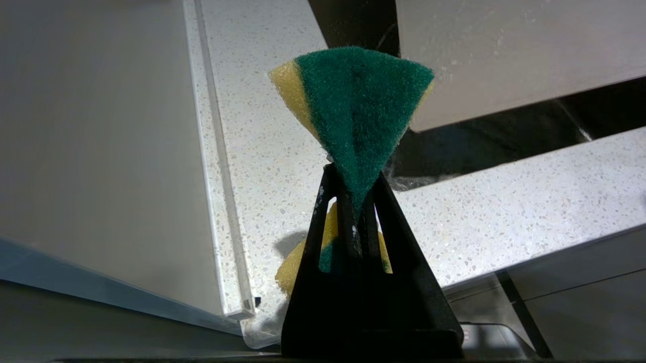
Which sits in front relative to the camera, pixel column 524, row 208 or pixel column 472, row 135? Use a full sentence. Of pixel column 524, row 208 and pixel column 472, row 135, the lower depth value goes to pixel column 524, row 208.
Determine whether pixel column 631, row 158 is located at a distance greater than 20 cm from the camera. Yes.
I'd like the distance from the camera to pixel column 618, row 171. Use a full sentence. The camera is separated from pixel column 618, row 171 by 34.0 cm.
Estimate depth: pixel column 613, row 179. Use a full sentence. The range from the camera to pixel column 613, row 179 is 33.5 cm.
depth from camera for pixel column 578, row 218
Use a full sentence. From where the picture was taken, pixel column 578, row 218 is about 31.6 cm away.
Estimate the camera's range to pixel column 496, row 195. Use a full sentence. From the look of it, pixel column 496, row 195 is 33.1 cm from the camera.
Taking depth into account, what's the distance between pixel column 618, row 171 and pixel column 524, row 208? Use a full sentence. Taking depth into account, pixel column 618, row 171 and pixel column 524, row 208 are 11.8 cm apart.
